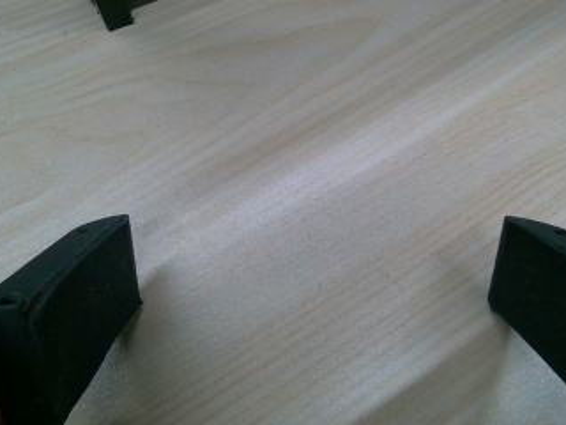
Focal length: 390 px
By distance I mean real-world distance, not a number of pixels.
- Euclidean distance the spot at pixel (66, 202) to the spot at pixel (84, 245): 5.2 cm
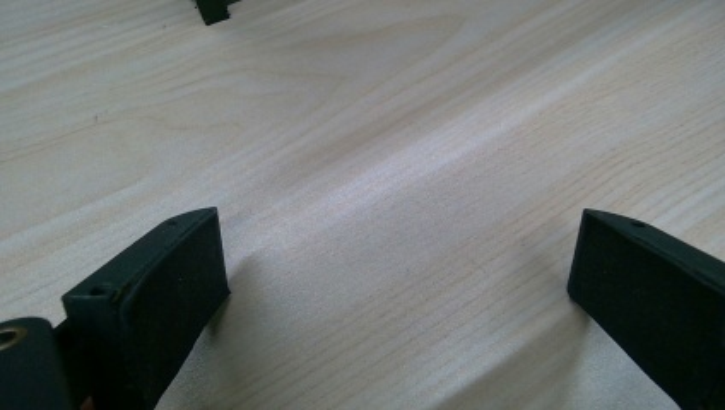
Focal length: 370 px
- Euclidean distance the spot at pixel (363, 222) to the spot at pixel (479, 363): 4.8 cm
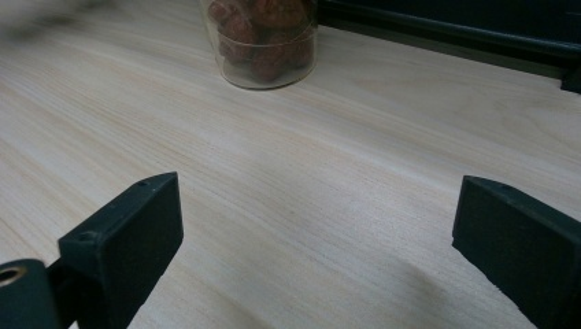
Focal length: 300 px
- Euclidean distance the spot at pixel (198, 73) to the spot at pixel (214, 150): 7.2 cm
